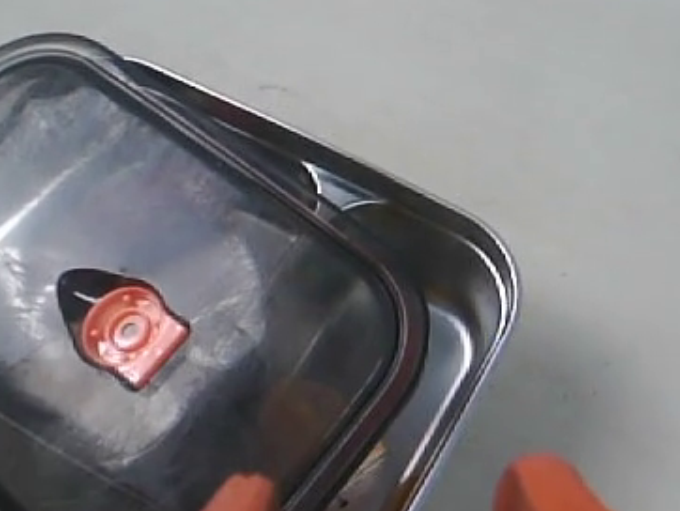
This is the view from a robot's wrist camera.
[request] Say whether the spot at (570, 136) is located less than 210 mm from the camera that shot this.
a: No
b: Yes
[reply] a
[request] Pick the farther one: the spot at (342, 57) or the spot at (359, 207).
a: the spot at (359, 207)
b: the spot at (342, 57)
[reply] b
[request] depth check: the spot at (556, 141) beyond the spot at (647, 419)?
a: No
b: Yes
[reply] b
